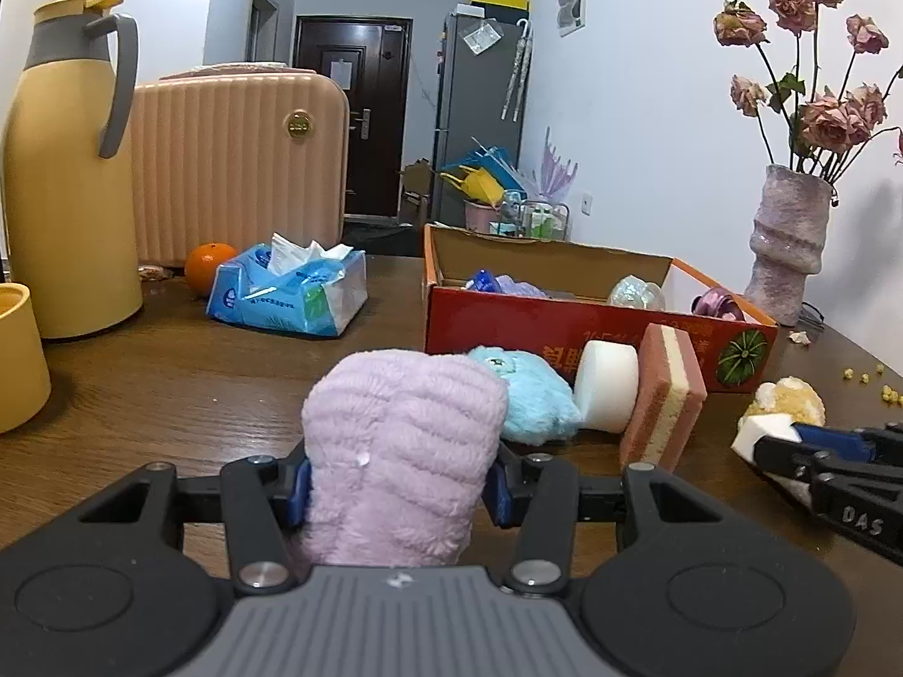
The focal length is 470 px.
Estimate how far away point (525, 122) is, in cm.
282.3
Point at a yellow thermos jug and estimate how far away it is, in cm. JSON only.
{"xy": [66, 142], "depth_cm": 28.9}
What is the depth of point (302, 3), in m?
3.877
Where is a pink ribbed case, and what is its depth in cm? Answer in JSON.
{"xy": [222, 171], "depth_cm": 47.8}
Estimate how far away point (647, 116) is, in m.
1.344
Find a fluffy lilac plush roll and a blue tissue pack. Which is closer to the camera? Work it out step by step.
Fluffy lilac plush roll: at (402, 432), depth ≈ 10.9 cm
Blue tissue pack: at (315, 300), depth ≈ 38.9 cm
Depths: 10.9 < 38.9
Closer: fluffy lilac plush roll
